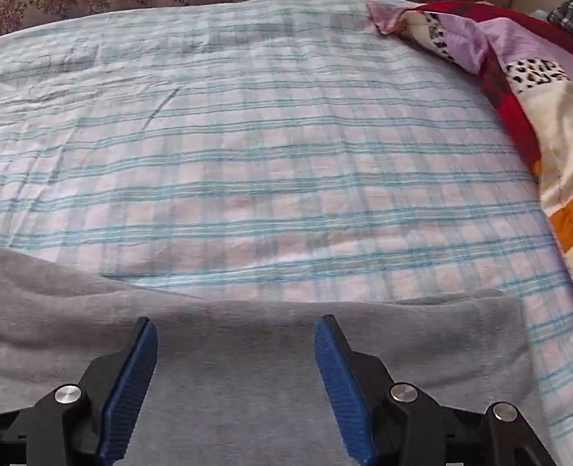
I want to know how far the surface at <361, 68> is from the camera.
Somewhere near 37.0 centimeters.
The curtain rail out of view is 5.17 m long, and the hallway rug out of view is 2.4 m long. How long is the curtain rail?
5.17 m
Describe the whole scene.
A pale sheet with teal and pink checked lines covers most of the view, and a plain grey cloth lies across the bottom. A patchwork fabric with red, lilac, cream and orange pieces runs along the upper right. Two black and blue gripper fingers reach in from the bottom edge.
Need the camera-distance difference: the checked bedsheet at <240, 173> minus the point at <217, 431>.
11.6 centimeters farther.
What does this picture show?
It shows a grey cloth lying on a pale checked sheet, with a colourful patchwork fabric off to one side.
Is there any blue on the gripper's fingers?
Yes, the gripper's fingers have blue on them.
